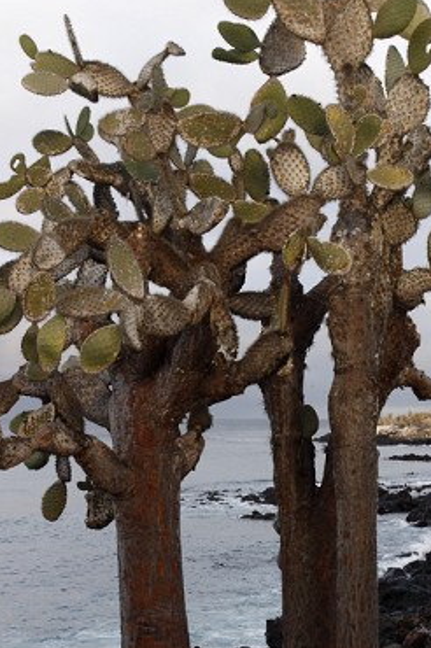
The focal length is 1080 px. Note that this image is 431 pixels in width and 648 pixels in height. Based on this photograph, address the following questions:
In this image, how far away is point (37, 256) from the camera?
6029 mm

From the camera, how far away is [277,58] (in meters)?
7.03

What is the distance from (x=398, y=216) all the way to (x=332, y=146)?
667 mm

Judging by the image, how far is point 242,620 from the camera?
19.4m

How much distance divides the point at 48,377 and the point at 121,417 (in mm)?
496

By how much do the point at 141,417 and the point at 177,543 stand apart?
30.0 inches

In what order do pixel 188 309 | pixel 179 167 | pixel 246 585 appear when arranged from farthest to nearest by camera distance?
pixel 246 585, pixel 179 167, pixel 188 309

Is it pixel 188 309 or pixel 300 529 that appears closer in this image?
pixel 188 309

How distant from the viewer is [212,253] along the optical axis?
22.0 feet

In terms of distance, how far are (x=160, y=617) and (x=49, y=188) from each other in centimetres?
254

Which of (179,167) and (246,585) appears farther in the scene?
(246,585)

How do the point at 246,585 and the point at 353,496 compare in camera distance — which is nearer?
the point at 353,496

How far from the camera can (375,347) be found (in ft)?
21.6

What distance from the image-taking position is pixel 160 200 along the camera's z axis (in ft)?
21.1

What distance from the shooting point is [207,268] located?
250 inches

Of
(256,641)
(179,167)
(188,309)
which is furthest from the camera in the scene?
(256,641)

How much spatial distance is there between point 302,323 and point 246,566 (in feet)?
67.9

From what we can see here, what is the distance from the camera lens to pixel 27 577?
87.3 feet

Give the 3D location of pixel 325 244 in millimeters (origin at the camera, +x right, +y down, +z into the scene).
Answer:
(616, -447, 6135)

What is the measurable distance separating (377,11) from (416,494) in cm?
3853

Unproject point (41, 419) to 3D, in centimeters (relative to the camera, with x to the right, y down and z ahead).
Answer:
(-96, 52, 596)

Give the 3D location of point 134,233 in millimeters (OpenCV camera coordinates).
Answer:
(-474, -523, 6371)

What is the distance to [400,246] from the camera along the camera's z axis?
698 cm
